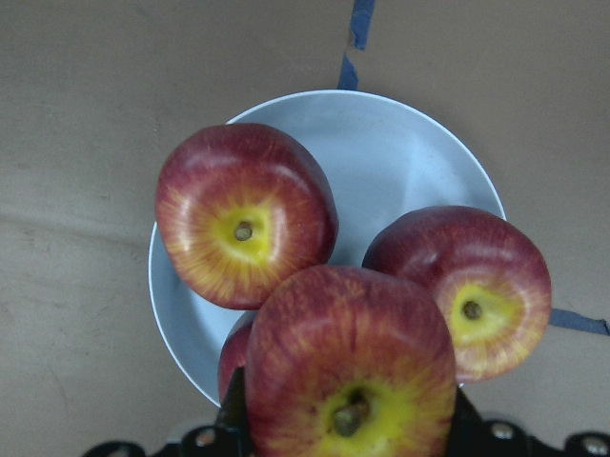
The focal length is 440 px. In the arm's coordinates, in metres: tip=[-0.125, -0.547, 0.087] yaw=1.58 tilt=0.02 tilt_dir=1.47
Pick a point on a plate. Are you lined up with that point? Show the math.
Plate: at (391, 161)
Spot straight below the gripper: (339, 389)
Gap right in the image ≈ 0.034 m
Gap up in the image ≈ 0.085 m
Image right, in the arm's axes = (cos(yaw), sin(yaw)) = (cos(1.58), sin(1.58)) = (-0.009, 1.000)
Image up, in the arm's axes = (-sin(yaw), cos(yaw)) = (-1.000, -0.009)
Move = gap right * image right + gap up * image up = 0.034 * (-0.009, 1.000) + 0.085 * (-1.000, -0.009) = (-0.085, 0.033) m
Target = tip + move = (-0.125, -0.547) + (-0.085, 0.033) = (-0.210, -0.514) m
Length of the move = sqrt((-0.085)^2 + 0.033^2) = 0.091 m
Lined up (within 0.02 m)? 0.091 >= 0.02, so no
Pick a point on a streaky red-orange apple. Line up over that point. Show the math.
Streaky red-orange apple: at (246, 211)
Spot straight below the gripper: (339, 389)
Gap right in the image ≈ -0.033 m
Gap up in the image ≈ 0.064 m
Image right, in the arm's axes = (cos(yaw), sin(yaw)) = (cos(1.58), sin(1.58)) = (-0.009, 1.000)
Image up, in the arm's axes = (-sin(yaw), cos(yaw)) = (-1.000, -0.009)
Move = gap right * image right + gap up * image up = -0.033 * (-0.009, 1.000) + 0.064 * (-1.000, -0.009) = (-0.064, -0.034) m
Target = tip + move = (-0.125, -0.547) + (-0.064, -0.034) = (-0.189, -0.581) m
Length of the move = sqrt((-0.064)^2 + (-0.034)^2) = 0.072 m
Already lined up (within 0.02 m)? 0.072 >= 0.02, so no
